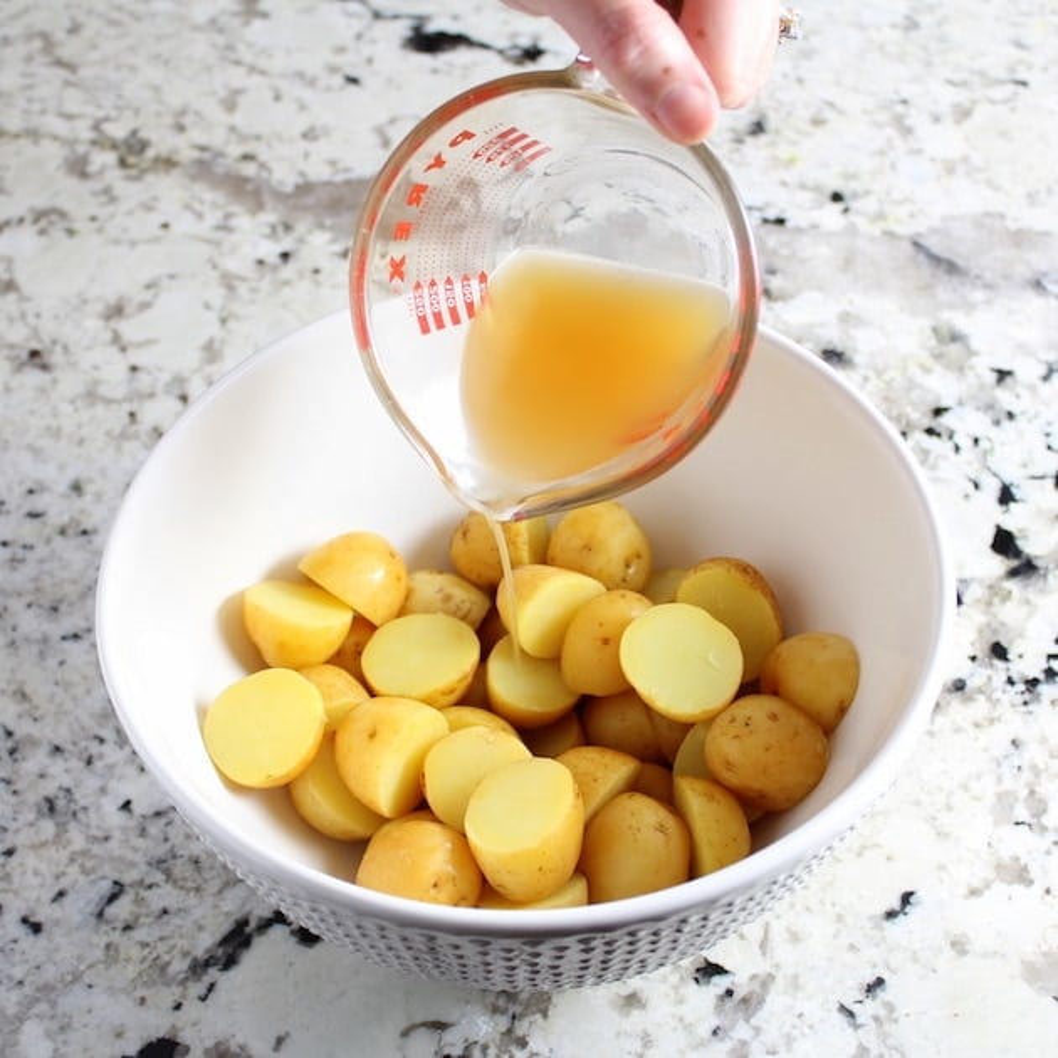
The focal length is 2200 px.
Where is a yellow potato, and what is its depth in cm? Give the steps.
Position in the image: (526, 828)
Edge pixels: (523, 902), (531, 758)
Size in pixels = sqrt((531 - 523)^2 + (902 - 758)^2) = 144 px
Actual size ≈ 3.7 cm
Depth = focal length * actual size / size in pixels = 2200 * 3.7 / 144 = 56.5 cm
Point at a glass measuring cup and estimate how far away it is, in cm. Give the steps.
Position in the image: (548, 209)
Edge pixels: (524, 514), (561, 71)
Size in pixels = sqrt((561 - 524)^2 + (514 - 71)^2) = 445 px
Actual size ≈ 12.1 cm
Depth = focal length * actual size / size in pixels = 2200 * 12.1 / 445 = 59.8 cm
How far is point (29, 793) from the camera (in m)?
0.645
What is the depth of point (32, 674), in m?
0.675
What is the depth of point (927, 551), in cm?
58.8
